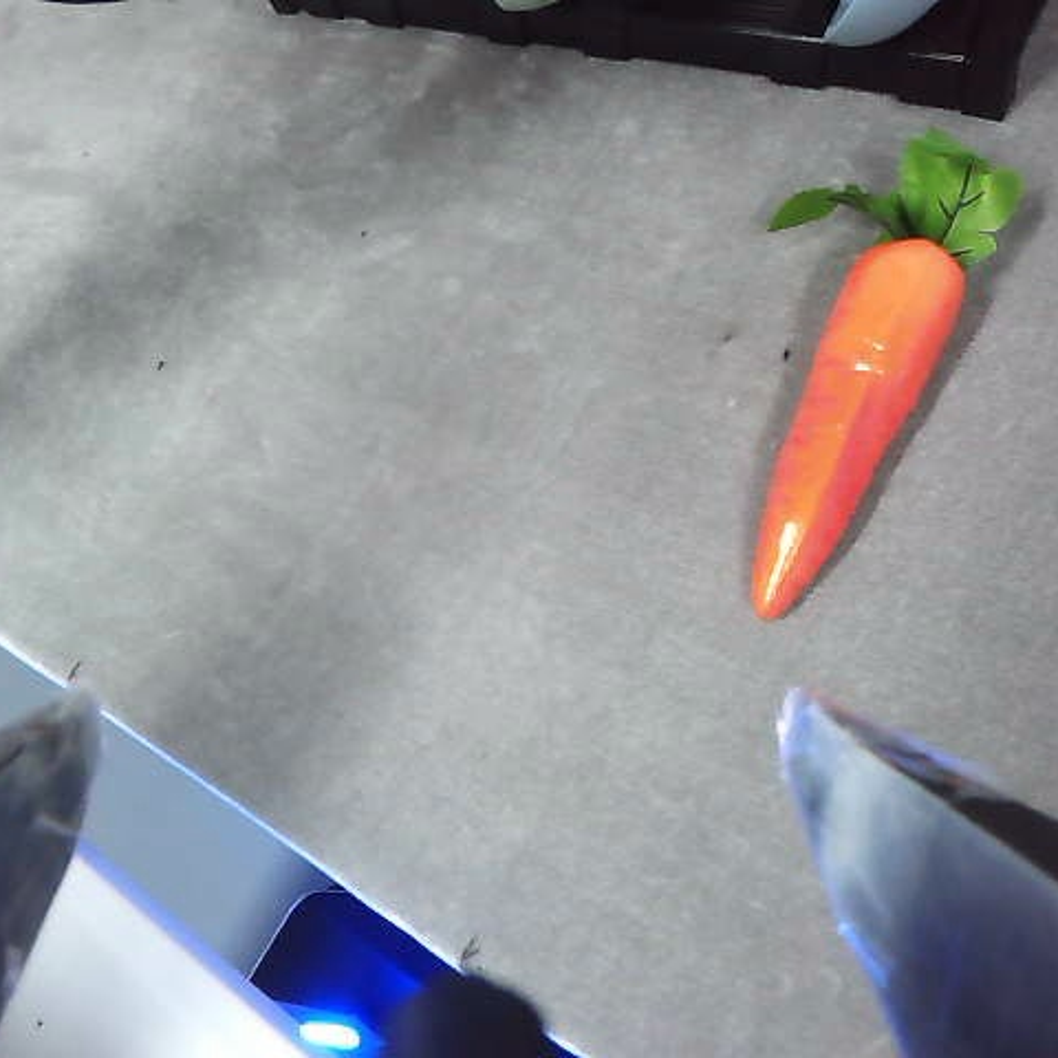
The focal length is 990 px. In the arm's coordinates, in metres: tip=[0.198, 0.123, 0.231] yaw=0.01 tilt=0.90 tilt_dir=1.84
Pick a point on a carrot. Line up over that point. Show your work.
Carrot: at (895, 314)
Where the gripper would land: (656, 920)
Offset right in the image ≈ 0.103 m
Offset up in the image ≈ 0.182 m
Image right, in the arm's axes = (cos(yaw), sin(yaw)) = (cos(0.01), sin(0.01)) = (1.000, 0.010)
Image up, in the arm's axes = (-sin(yaw), cos(yaw)) = (-0.010, 1.000)
Move = offset right × image right + offset up × image up = 0.103 × (1.000, 0.010) + 0.182 × (-0.010, 1.000) = (0.101, 0.183) m
New position = tip + move = (0.198, 0.123) + (0.101, 0.183) = (0.299, 0.306) m
Distance to move = √(0.101² + 0.183²) = 0.209 m
Lined up to begin with (within 0.02 m)? 0.209 ≥ 0.02, so no
